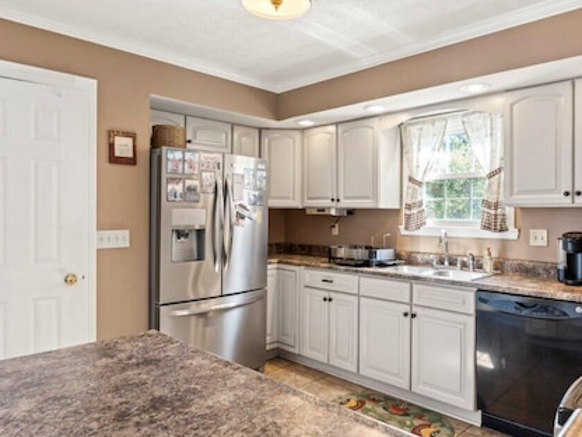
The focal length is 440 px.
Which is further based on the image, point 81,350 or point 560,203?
point 560,203

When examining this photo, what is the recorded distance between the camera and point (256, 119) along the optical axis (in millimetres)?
3929

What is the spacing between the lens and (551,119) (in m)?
2.53

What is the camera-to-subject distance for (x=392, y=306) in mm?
3049

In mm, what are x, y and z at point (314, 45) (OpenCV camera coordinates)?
(166, -1184, 3001)

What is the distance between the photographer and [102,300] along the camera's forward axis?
2973mm

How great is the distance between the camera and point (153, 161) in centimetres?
316

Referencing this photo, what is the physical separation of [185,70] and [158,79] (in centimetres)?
24

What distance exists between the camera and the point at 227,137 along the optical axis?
4.06 m

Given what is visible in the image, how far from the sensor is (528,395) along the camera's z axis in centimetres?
236

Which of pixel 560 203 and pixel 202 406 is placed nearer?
pixel 202 406

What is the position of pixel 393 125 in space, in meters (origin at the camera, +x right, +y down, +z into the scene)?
(0.85, -0.76, 3.53)

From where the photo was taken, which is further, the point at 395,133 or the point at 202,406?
the point at 395,133

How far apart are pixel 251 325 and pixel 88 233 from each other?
1.39m

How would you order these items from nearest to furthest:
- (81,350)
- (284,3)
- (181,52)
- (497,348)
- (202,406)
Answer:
(202,406), (81,350), (284,3), (497,348), (181,52)

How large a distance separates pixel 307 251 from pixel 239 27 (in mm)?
2395

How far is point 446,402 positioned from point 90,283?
93.6 inches

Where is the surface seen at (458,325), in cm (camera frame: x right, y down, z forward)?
(105, 67, 267)

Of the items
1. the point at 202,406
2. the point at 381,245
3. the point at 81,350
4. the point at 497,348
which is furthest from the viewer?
the point at 381,245

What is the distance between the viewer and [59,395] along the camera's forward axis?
36.6 inches

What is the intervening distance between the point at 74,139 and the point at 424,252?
8.61ft

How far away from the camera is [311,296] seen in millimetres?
3656

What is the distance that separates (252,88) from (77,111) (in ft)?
4.79
